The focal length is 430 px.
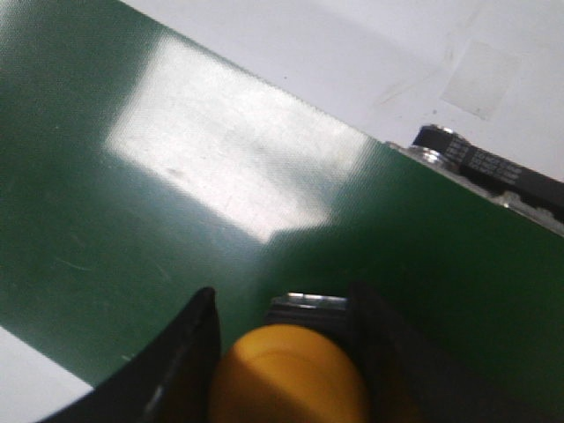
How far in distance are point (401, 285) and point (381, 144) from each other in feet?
0.187

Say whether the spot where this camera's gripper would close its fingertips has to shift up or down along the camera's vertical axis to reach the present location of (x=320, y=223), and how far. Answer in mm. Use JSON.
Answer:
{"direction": "up", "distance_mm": 23}

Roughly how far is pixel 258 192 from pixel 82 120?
0.084m

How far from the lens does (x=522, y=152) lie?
0.244 m

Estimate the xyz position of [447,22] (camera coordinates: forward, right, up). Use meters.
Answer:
(0.256, 0.099, 0.105)

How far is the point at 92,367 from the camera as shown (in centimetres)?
18.0

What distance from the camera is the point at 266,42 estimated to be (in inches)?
10.38

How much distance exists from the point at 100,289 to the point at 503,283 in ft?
0.532

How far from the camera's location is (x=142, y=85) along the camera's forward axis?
18.9 centimetres

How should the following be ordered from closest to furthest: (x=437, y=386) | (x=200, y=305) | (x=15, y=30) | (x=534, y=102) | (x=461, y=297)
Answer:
(x=437, y=386) < (x=200, y=305) < (x=461, y=297) < (x=15, y=30) < (x=534, y=102)

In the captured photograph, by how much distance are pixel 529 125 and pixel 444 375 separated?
219mm

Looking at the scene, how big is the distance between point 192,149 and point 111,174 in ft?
0.120

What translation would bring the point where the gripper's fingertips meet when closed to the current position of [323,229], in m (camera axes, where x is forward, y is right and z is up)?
(0.061, 0.015, 0.020)

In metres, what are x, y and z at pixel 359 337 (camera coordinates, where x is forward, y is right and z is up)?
(0.099, 0.019, -0.031)

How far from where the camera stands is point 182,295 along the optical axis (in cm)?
18.0

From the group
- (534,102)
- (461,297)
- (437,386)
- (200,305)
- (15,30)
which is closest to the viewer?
(437,386)

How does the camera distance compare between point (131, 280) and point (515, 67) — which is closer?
point (131, 280)

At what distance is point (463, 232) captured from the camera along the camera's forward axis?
17.2cm

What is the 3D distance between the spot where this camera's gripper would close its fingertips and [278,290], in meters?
0.060

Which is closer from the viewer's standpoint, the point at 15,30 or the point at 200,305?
the point at 200,305

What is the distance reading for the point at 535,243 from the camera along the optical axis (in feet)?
0.556

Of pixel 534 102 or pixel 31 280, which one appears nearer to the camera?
pixel 31 280

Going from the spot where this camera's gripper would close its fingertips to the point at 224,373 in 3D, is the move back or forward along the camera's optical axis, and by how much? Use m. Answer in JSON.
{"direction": "back", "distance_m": 0.020}

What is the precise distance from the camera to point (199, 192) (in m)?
0.183

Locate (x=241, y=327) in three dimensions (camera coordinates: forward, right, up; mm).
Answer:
(177, -15, -51)

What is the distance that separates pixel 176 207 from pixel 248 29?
5.41 inches

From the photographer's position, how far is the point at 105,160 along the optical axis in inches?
7.38
